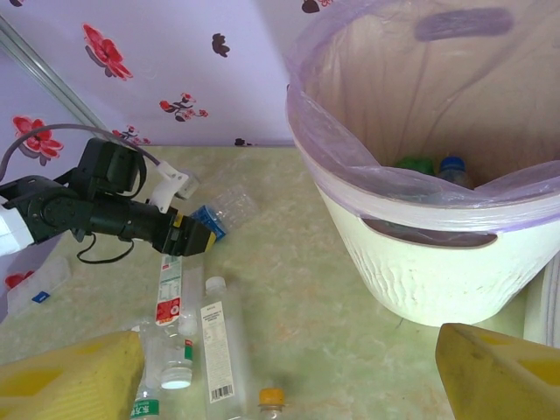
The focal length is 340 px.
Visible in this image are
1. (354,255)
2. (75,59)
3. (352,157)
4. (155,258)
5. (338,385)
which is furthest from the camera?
(75,59)

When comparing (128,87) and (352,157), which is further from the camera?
(128,87)

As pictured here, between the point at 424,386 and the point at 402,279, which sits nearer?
the point at 402,279

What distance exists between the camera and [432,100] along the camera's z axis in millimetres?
413

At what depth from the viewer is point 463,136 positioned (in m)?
0.439

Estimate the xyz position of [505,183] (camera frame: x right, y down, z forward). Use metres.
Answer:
(0.128, -0.016, 0.195)

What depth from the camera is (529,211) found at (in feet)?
0.619

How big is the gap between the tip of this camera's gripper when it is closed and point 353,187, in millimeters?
147

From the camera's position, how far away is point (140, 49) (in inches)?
24.99

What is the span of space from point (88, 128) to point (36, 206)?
1.896 ft

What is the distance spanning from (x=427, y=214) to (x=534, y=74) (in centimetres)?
24.7

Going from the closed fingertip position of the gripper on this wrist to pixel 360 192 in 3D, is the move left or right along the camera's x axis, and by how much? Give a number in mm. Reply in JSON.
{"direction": "right", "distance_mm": 49}

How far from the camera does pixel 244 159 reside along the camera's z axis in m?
0.721

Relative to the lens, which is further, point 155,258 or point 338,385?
point 155,258

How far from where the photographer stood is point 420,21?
0.345 meters

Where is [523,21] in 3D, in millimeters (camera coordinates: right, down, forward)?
(220, -173, 308)

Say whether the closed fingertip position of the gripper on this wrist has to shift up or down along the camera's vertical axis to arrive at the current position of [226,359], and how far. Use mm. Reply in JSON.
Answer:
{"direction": "down", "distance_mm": 153}

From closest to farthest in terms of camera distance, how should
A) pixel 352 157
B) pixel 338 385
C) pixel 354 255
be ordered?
1. pixel 352 157
2. pixel 354 255
3. pixel 338 385

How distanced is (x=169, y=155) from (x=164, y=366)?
49.9 centimetres

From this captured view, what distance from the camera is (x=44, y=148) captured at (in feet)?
2.584

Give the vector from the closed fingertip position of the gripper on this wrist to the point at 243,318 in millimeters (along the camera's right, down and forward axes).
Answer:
(-61, 128, 427)

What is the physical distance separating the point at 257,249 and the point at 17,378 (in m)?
0.513

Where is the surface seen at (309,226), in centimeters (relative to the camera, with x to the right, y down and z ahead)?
(4.5, 2.6, 57.6)

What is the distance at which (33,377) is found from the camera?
0.071m

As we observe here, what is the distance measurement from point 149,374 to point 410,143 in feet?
1.580

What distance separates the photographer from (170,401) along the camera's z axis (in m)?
0.482

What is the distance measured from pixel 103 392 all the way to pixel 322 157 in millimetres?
196
